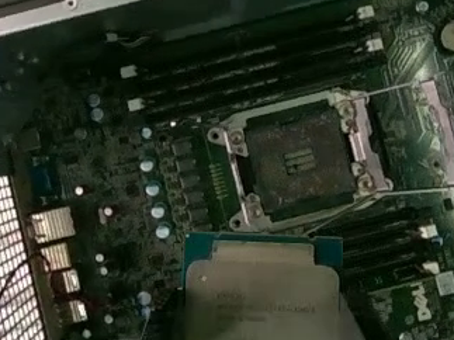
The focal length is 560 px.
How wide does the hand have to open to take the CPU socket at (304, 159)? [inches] ~3.3 in
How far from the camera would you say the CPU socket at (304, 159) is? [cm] ~34.3 cm
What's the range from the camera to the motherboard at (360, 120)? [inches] ~13.2 in
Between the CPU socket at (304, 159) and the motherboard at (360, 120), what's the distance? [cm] ~4.2 cm
